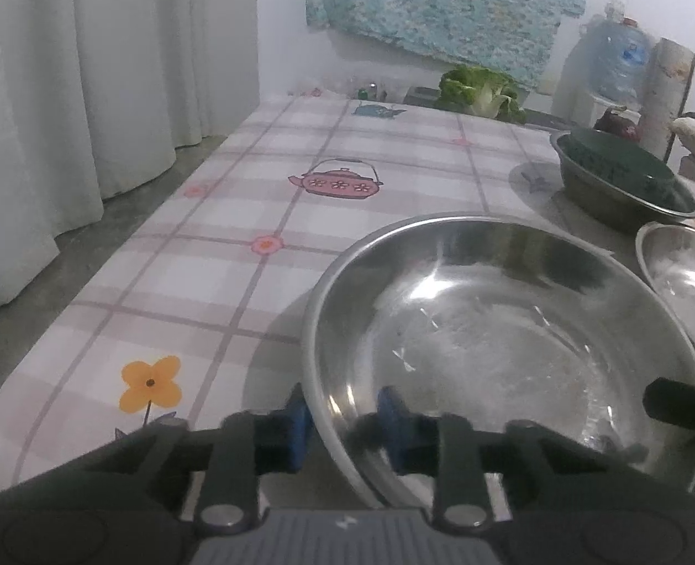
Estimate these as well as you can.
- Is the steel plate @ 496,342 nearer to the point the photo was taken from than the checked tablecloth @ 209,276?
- yes
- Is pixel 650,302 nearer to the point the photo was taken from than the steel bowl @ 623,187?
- yes
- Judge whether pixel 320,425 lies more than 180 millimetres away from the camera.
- no
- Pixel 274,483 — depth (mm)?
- 138 millimetres or so.
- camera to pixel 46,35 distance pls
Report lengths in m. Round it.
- That's 0.71 metres.
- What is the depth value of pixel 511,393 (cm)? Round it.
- 17 centimetres or so.
